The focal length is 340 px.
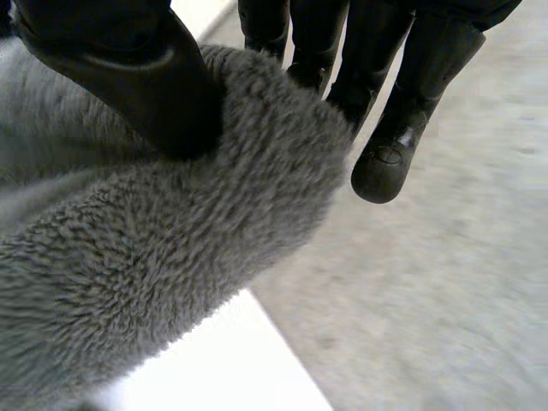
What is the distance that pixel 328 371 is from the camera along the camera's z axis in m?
0.644

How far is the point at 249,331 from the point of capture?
61.6cm

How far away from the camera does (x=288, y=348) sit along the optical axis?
0.671 metres

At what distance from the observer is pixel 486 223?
1.924ft

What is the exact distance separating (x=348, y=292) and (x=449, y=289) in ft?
0.582

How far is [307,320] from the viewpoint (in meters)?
0.676

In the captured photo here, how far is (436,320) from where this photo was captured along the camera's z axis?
58.9 cm

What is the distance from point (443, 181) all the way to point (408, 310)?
0.245 meters

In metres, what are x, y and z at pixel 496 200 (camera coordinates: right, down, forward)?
(0.395, -0.003, 0.587)

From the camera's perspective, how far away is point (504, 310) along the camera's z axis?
21.78 inches

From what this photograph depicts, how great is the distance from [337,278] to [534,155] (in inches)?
16.08

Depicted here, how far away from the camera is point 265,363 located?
584mm

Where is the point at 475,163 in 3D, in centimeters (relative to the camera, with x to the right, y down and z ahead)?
(37.3, -7.1, 61.0)

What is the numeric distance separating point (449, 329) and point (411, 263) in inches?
4.95

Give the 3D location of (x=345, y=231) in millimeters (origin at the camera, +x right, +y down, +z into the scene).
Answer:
(150, 58, 679)

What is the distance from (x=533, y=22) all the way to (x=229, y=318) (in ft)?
2.537

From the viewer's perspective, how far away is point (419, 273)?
613mm

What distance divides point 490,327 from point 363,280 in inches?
8.54
